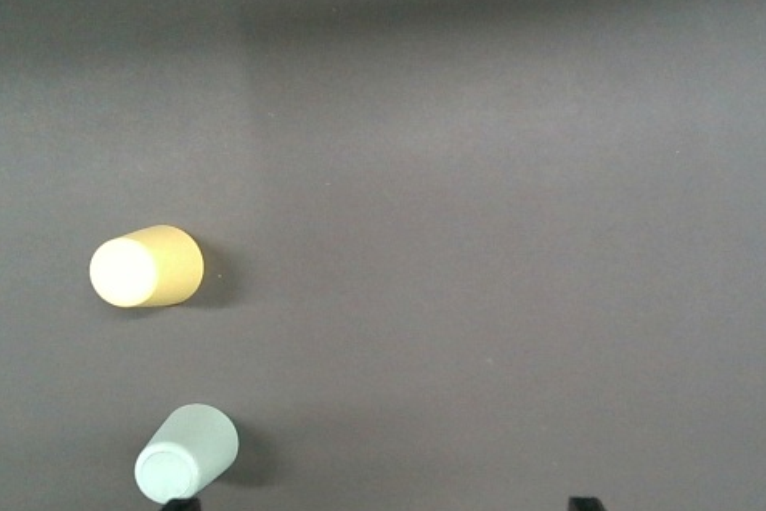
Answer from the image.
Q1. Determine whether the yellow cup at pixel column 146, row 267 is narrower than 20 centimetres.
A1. yep

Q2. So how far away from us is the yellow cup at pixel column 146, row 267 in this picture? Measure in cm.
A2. 50.7 centimetres

